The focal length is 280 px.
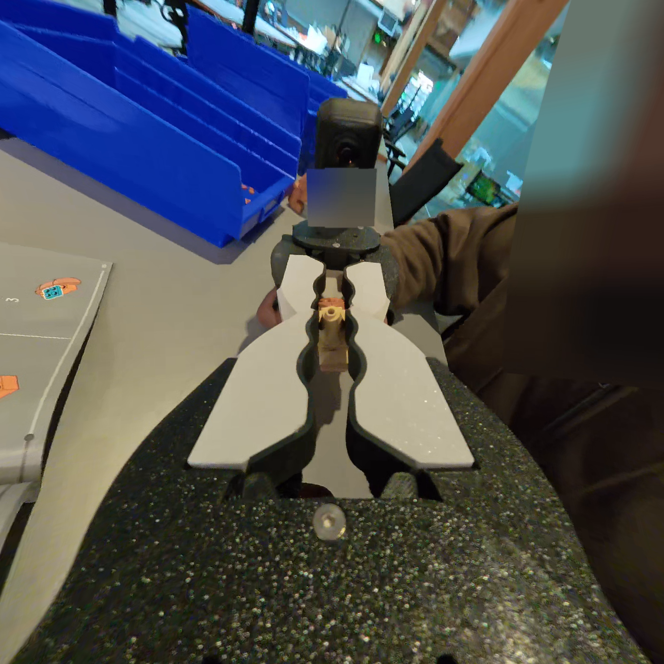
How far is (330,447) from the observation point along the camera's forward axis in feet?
0.77

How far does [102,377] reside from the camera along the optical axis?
18.9 centimetres

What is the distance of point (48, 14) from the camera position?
11.87 inches

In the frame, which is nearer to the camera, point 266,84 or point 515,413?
point 515,413

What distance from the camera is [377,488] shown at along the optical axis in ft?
0.73

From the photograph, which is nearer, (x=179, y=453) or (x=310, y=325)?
(x=179, y=453)

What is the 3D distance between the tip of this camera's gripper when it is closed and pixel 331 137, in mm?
125

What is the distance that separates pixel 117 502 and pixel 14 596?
0.14m

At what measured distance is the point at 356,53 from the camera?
4970mm

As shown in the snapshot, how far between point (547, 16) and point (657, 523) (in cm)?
184.7

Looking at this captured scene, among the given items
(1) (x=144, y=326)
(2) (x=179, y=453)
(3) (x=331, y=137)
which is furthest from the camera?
(1) (x=144, y=326)

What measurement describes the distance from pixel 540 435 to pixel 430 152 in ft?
3.94

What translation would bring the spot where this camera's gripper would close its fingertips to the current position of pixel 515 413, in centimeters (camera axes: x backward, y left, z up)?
(-14.6, -19.2, -9.4)

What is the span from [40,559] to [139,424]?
0.07 metres

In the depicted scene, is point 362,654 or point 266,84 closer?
point 362,654

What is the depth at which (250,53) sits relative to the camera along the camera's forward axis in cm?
52.2

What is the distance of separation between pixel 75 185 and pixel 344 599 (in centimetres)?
41.2

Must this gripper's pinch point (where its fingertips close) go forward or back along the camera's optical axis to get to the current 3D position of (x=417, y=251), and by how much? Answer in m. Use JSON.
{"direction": "forward", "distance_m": 0.245}

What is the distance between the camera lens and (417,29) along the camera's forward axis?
446.1 centimetres

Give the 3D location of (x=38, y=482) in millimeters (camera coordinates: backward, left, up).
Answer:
(-140, 147, -75)

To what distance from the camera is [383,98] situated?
494.9 cm

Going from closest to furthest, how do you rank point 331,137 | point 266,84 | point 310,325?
point 310,325
point 331,137
point 266,84

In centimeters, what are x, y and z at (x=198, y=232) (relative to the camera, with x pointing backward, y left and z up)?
(-32.2, 15.5, 11.5)

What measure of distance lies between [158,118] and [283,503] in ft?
1.06

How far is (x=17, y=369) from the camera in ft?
0.51

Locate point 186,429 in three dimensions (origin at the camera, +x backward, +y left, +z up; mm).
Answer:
(-71, 37, -25)

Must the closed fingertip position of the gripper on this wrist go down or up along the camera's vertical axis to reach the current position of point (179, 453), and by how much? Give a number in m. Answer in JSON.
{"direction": "down", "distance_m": 0.038}
